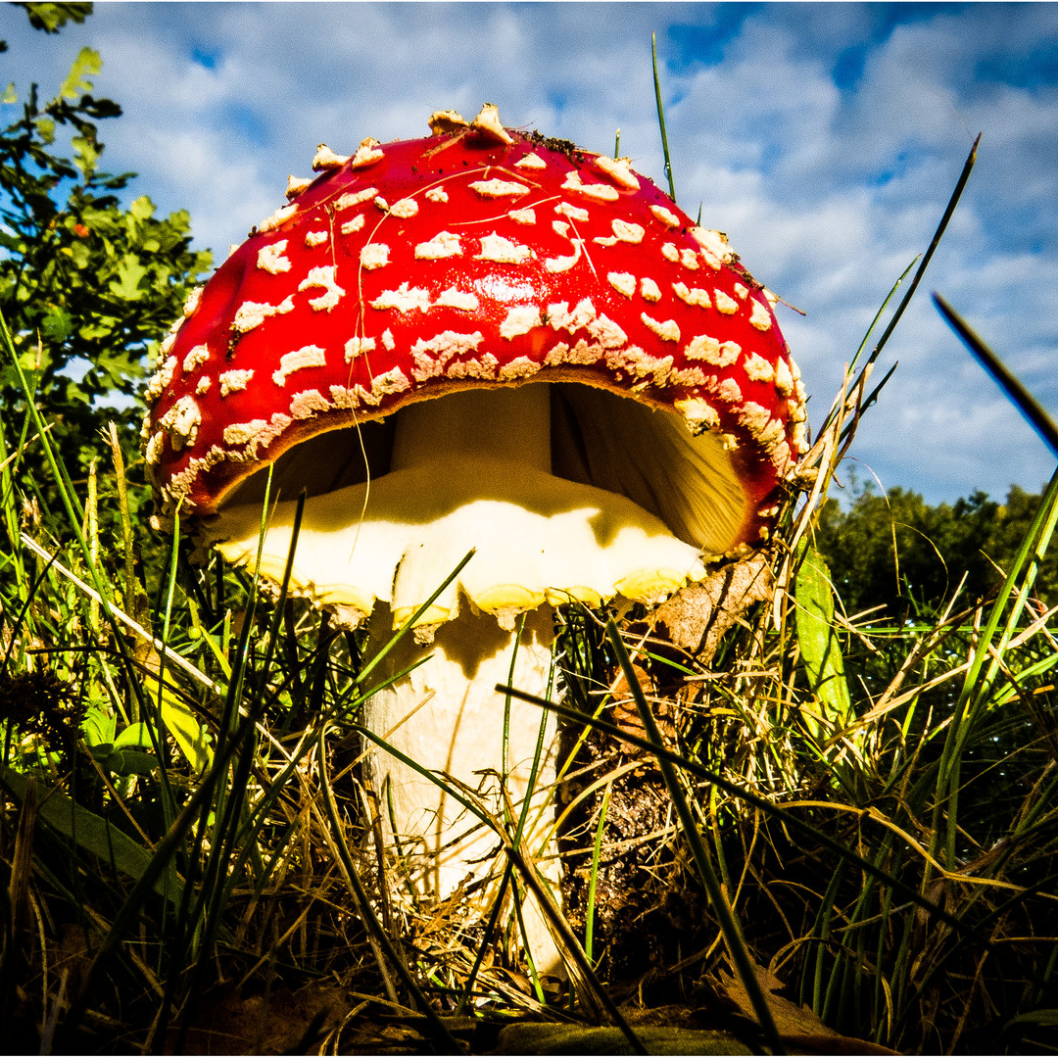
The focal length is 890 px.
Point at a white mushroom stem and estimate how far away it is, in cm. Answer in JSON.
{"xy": [472, 641], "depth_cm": 16.2}
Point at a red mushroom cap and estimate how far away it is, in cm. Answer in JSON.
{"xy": [471, 312], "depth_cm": 12.8}
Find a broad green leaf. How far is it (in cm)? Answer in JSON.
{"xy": [95, 835], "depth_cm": 12.6}
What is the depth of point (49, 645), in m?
0.209
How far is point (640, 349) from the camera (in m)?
0.131
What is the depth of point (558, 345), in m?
0.129
